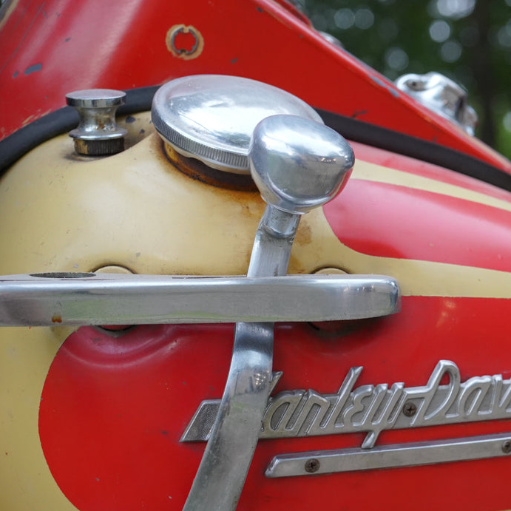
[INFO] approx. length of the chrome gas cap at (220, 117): 88 mm
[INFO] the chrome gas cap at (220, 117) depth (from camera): 758 mm
